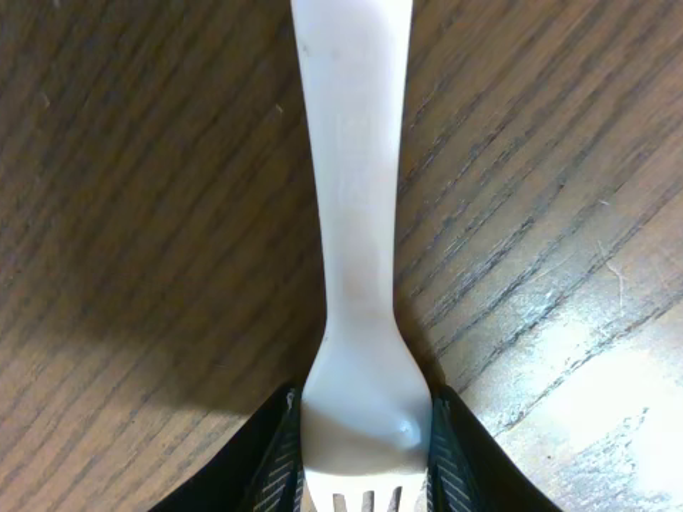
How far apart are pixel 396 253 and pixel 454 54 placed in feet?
0.116

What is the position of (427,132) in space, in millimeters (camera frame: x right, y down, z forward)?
(15, -21, 78)

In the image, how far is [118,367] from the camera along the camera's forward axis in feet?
0.323

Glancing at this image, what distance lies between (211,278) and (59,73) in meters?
0.043

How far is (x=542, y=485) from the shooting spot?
3.99 inches

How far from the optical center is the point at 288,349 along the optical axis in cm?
9.4

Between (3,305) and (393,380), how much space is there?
8.0 centimetres

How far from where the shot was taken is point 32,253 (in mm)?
91

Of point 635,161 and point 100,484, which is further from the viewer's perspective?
point 100,484

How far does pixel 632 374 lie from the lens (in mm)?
91

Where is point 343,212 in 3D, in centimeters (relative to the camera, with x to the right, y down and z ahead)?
(0.0, -0.8, 8.0)

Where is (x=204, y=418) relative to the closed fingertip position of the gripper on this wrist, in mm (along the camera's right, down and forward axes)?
(-34, 1, 6)

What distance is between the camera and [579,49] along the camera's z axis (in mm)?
72

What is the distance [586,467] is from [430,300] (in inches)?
2.12

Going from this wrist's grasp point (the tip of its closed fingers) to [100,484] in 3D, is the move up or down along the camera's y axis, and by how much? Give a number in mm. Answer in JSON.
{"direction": "down", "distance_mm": 19}

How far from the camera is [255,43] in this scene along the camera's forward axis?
76 mm

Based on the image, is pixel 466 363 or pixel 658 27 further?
pixel 466 363

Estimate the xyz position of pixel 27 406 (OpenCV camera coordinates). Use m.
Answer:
(-0.068, 0.033, 0.103)

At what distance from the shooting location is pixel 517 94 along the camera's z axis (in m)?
0.075

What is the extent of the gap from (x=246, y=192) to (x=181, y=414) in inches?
2.04

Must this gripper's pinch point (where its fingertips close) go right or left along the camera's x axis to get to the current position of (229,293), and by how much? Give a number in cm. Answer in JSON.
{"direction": "left", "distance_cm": 2.6}

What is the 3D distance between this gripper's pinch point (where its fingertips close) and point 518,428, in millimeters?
34

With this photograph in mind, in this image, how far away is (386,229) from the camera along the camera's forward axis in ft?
0.269

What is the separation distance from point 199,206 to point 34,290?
0.039 m

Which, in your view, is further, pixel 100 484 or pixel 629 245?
pixel 100 484
